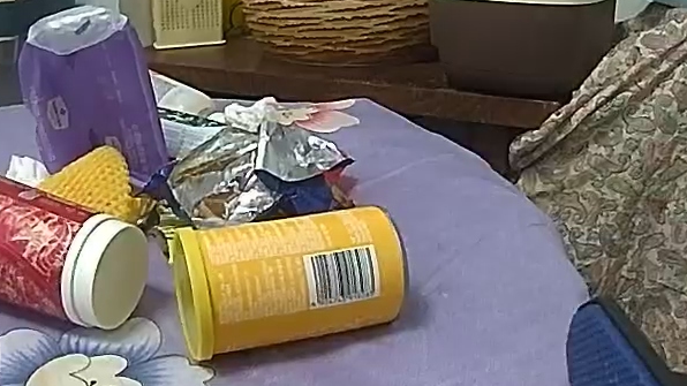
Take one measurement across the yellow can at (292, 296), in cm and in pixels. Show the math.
True span: about 6.1 cm
Opposite edges: (281, 220), (299, 339)
Apparent span = sqrt((299 - 281)^2 + (339 - 220)^2) = 120 px
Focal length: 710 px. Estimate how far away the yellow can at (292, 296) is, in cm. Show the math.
Distance = focal length * true span / apparent span = 710 * 6.1 / 120 = 36.1 cm
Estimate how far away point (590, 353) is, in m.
0.102
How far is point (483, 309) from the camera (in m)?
0.381
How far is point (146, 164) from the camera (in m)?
0.540
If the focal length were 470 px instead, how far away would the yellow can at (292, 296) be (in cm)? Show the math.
Distance = focal length * true span / apparent span = 470 * 6.1 / 120 = 23.9 cm
